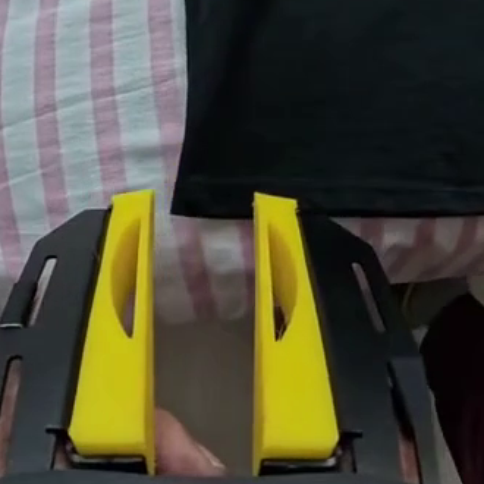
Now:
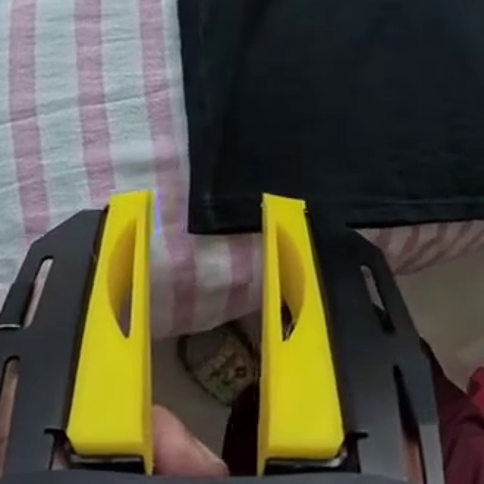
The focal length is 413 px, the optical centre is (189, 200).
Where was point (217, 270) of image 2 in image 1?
[228, 255]
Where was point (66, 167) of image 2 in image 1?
[81, 155]
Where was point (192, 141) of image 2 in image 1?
[196, 127]
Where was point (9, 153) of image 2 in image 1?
[34, 144]
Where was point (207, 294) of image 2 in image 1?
[221, 279]
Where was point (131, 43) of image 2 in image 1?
[140, 38]
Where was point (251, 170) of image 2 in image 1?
[262, 154]
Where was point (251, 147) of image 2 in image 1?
[260, 131]
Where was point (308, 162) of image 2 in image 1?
[329, 145]
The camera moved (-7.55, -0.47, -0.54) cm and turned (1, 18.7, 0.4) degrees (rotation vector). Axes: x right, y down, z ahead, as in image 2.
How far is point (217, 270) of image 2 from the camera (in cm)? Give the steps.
Match in image 1: (228, 255)
Lens distortion: small
Corrected for the turn = (228, 255) rotated by (-1, -18.7, -0.4) degrees = (92, 264)
Shift in x = 92 - 217 = -125 px
Pixels from centre = 92 - 189 = -97 px
Depth = (focal length · move right - pixels from centre · move ahead) / shift = (413 · (-7.55) - (-97) · (-0.54)) / (-125) = (-3118.15 - 52.38) / (-125) = -3170.53 / (-125) = 25.4 cm
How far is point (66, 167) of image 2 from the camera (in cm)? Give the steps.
Match in image 1: (81, 155)
Lens distortion: small
Corrected for the turn = (81, 155) rotated by (-1, -18.7, -0.4) degrees = (-83, 157)
Shift in x = -83 - 66 = -149 px
Pixels from centre = -83 - 189 = -272 px
Depth = (focal length · move right - pixels from centre · move ahead) / shift = (413 · (-7.55) - (-272) · (-0.54)) / (-149) = (-3118.15 - 146.88) / (-149) = -3265.03 / (-149) = 21.9 cm
